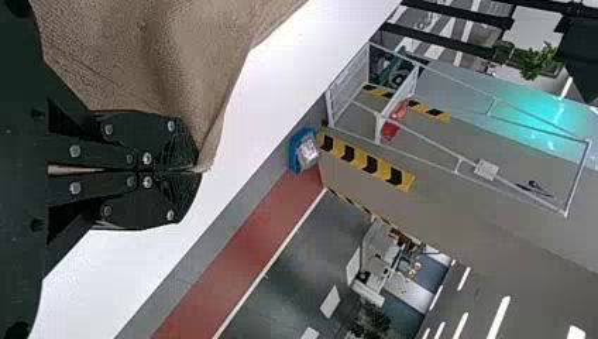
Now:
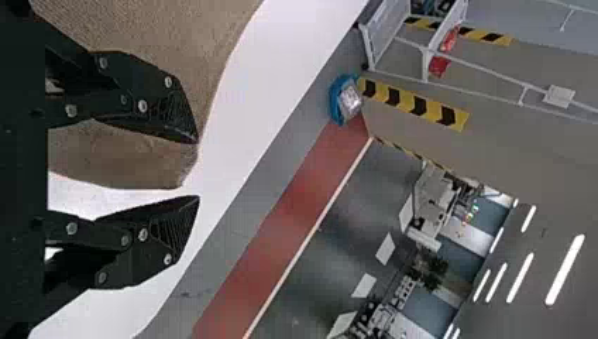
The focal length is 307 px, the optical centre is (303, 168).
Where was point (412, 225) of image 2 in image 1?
[358, 278]
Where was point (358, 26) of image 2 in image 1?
hidden
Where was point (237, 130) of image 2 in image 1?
[208, 182]
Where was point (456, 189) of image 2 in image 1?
[401, 245]
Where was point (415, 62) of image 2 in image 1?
[369, 125]
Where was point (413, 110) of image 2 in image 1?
[366, 168]
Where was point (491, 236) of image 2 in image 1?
[431, 293]
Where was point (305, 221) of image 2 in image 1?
[252, 267]
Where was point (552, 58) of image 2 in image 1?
[481, 137]
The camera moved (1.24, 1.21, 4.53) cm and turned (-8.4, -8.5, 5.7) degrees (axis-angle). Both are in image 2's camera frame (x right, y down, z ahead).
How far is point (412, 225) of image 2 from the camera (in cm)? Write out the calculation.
Match in image 1: (358, 278)
Lens distortion: small
With the camera's turn undone = (358, 278) rotated by (8.4, 8.5, -5.7) degrees = (412, 225)
Shift in x = 412 - 412 = 0 px, too small to triangulate
Estimated depth ≈ 856.7 cm
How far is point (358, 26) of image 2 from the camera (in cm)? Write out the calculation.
Match in image 1: hidden, so can't triangulate
Estimated depth ≈ 187.1 cm
